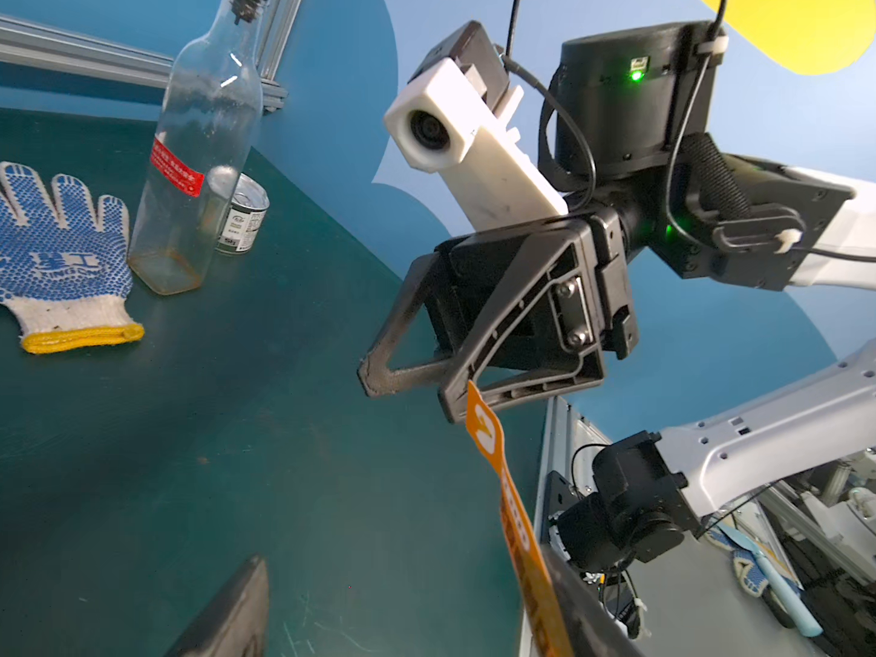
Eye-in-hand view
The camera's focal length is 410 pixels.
Along the approach direction, how far must the gripper still advance to reach the red sticker? Use a full sentence.
Answer:
The approach depth from the fingertips to the red sticker is about 268 millimeters.
Left of the end effector or right of it, where's the red sticker? Use a full sentence.
Answer:
With the gripper as reference, the red sticker sits to the left.
